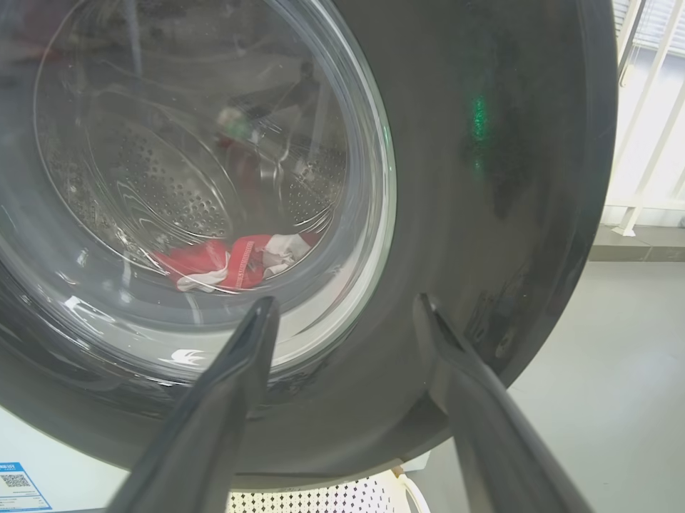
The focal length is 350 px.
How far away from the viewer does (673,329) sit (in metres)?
0.895

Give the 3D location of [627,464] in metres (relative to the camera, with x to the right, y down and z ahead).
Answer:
(0.483, 0.353, 0.558)

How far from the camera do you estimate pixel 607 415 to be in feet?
2.127

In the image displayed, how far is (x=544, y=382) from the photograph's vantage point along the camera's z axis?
715 mm

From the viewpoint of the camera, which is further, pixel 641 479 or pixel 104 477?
pixel 641 479

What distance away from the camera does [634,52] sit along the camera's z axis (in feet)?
3.518

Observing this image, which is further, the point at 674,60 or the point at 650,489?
the point at 674,60

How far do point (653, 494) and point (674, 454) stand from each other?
0.390 ft

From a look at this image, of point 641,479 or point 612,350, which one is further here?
point 612,350

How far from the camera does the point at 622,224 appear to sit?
1.448m

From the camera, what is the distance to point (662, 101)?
1172mm

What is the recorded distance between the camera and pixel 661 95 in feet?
3.795

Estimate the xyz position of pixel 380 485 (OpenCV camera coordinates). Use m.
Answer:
(0.048, 0.279, 0.420)

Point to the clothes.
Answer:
(225, 261)

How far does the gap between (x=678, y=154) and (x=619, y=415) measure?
1.258 meters

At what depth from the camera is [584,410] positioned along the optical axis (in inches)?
25.86

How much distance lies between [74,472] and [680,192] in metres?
2.078

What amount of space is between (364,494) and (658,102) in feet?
5.258
